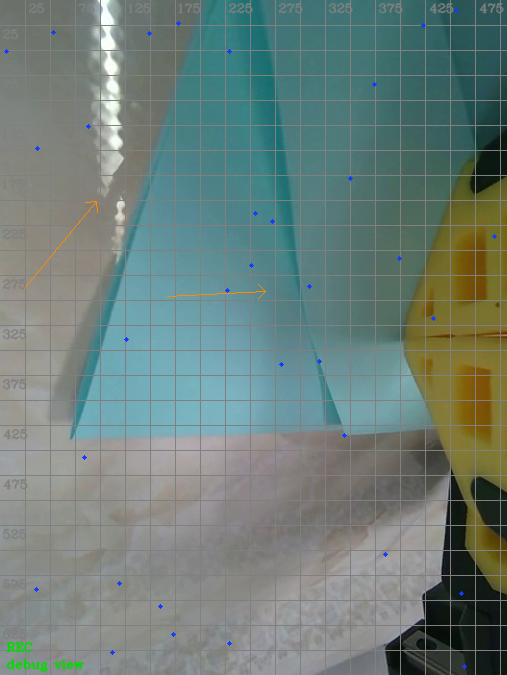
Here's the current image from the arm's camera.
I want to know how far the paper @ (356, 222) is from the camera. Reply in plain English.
I'd estimate 0.064m.
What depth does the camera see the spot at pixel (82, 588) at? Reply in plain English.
About 0.124m.
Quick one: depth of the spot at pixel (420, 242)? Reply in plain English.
The camera is 0.072m from the spot at pixel (420, 242).
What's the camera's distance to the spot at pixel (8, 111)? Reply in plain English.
It's about 0.041m away.
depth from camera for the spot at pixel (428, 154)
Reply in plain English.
It's 0.060m away.
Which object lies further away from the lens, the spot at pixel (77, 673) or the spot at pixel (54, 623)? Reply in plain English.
The spot at pixel (77, 673) is further.
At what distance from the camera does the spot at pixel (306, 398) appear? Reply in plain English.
0.093m, roughly.
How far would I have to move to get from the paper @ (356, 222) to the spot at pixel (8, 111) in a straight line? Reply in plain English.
Roughly 0.045m.
